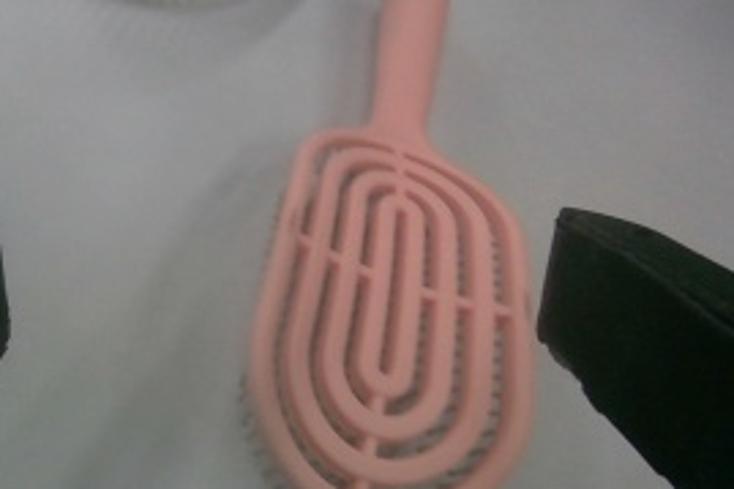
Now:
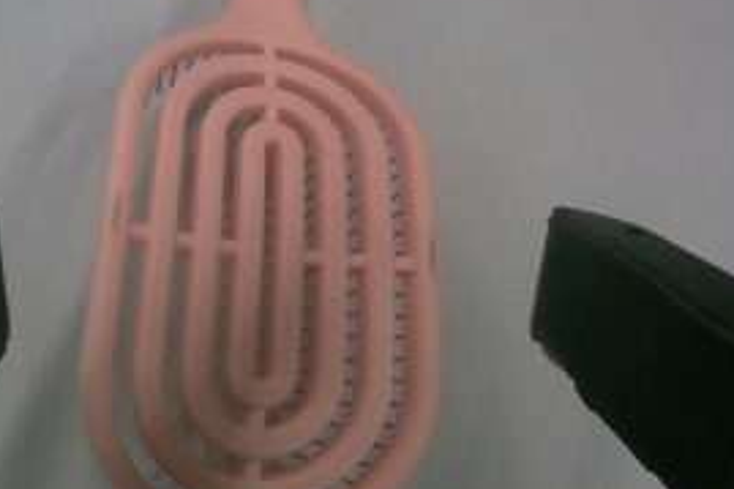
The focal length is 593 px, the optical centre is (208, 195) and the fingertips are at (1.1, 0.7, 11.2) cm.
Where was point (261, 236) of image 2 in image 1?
[390, 267]
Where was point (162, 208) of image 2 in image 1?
[321, 230]
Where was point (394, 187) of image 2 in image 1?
[495, 256]
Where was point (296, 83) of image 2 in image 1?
[418, 176]
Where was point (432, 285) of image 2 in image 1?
[526, 329]
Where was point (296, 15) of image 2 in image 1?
[419, 133]
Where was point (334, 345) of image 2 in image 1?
[443, 361]
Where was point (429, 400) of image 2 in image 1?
[522, 415]
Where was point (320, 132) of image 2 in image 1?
[437, 209]
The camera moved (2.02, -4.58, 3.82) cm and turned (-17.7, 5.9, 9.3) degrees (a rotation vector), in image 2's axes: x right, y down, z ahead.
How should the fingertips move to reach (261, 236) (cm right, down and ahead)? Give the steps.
Match in image 1: (390, 267)
Lens distortion: small
Corrected for the turn = (390, 267) rotated by (17.7, -5.9, -9.3) degrees = (322, 58)
Disparity in y = 58 - 236 = -178 px
Pixels from centre = 58 - 195 = -137 px
Depth = (focal length × move down - pixels from centre × move ahead) / disparity = (593 × (-4.58) - (-137) × 3.82) / (-178) = (-2715.94 - (-523.34)) / (-178) = -2192.6 / (-178) = 12.3 cm
Right of the camera = (x - centre x) × depth / focal length = (261 - 208) × 12.3 / 593 = 1.1 cm
Down from the camera = (y - centre y) × depth / focal length = (236 - 195) × 12.3 / 593 = 0.9 cm
From the fingertips = (right, down, depth) - fingertips = (1.1, 0.9, 12.3) - (1.1, 0.7, 11.2) = (0.0, 0.2, 1.1) cm
Between the fingers? maybe
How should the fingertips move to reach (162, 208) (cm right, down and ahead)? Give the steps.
Match in image 1: (321, 230)
Lens distortion: small
Corrected for the turn = (321, 230) rotated by (17.7, -5.9, -9.3) degrees = (250, 31)
Disparity in y = 31 - 208 = -177 px
Pixels from centre = 31 - 195 = -164 px
Depth = (focal length × move down - pixels from centre × move ahead) / disparity = (593 × (-4.58) - (-164) × 3.82) / (-177) = (-2715.94 - (-626.48)) / (-177) = -2089.46 / (-177) = 11.8 cm
Right of the camera = (x - centre x) × depth / focal length = (162 - 208) × 11.8 / 593 = -0.9 cm
Down from the camera = (y - centre y) × depth / focal length = (208 - 195) × 11.8 / 593 = 0.3 cm
From the fingertips = (right, down, depth) - fingertips = (-0.9, 0.3, 11.8) - (1.1, 0.7, 11.2) = (-2.0, -0.4, 0.6) cm
Between the fingers? maybe
